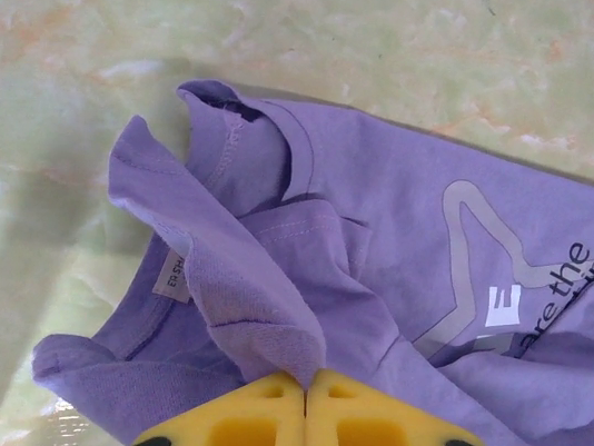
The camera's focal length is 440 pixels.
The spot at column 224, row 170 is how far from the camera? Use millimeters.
~210 millimeters
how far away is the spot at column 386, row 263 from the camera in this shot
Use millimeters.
~239 millimeters
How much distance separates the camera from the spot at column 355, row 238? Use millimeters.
~232 millimeters
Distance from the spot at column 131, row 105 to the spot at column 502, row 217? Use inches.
~8.4 inches
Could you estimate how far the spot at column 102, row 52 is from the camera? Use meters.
~0.213 meters
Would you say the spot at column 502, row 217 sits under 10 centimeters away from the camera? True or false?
false
